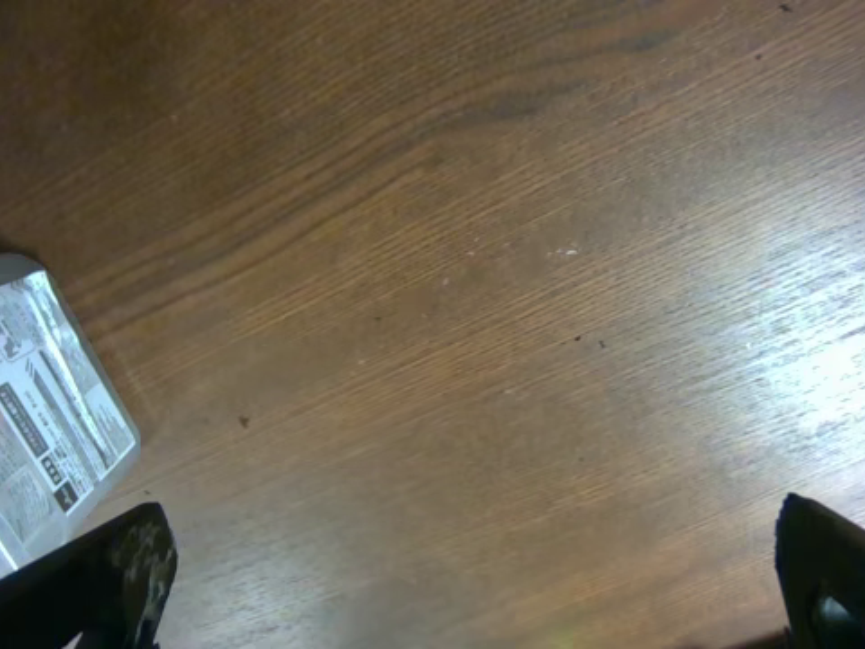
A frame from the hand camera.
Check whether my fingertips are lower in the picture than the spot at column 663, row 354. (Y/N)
Y.
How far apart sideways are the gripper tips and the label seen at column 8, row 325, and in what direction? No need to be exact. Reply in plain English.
18 cm to the left.
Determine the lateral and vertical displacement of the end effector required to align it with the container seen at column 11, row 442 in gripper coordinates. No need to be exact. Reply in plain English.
You'd move 16 cm to the left and 5 cm down.
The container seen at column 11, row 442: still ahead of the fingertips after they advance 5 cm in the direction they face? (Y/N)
Y
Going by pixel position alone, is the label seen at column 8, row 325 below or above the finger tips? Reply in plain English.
In the photo, the label seen at column 8, row 325 is above the finger tips.
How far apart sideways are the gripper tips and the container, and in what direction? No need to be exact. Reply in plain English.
My estimate is 16 cm to the left.
